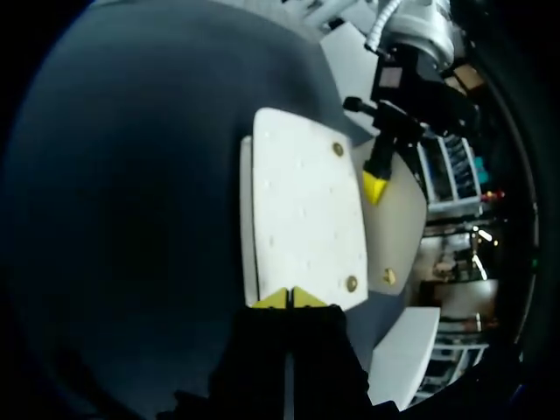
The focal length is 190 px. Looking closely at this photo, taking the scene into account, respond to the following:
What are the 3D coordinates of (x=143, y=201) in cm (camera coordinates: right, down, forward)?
(-12.5, -1.4, 12.4)

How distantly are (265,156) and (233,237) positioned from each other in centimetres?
8.4

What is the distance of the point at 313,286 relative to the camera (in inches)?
6.26

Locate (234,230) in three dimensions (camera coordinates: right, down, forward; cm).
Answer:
(-5.5, 1.3, 18.0)

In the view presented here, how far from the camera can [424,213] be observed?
152 mm

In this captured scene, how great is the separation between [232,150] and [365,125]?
0.404 m

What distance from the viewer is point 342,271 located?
0.594 ft

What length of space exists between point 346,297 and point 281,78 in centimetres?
34.6

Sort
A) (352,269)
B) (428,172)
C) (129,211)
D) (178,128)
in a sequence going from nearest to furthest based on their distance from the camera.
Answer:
(129,211), (178,128), (352,269), (428,172)

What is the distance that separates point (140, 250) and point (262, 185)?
120 mm

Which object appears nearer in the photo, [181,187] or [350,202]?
[181,187]

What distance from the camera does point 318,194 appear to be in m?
0.179

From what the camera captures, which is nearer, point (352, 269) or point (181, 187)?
point (181, 187)

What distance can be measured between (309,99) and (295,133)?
18.8cm

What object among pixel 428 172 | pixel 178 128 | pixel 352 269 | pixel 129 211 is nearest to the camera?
pixel 129 211

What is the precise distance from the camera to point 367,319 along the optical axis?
0.332m

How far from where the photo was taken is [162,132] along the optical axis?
0.138m

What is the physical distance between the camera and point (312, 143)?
0.615 ft

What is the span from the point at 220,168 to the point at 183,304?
0.450ft

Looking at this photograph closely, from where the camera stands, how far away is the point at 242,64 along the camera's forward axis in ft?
0.685

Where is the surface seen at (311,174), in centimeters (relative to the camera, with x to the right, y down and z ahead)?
(2.2, -4.2, 17.8)

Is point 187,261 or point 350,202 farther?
point 350,202

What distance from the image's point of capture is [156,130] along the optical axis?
13.3cm
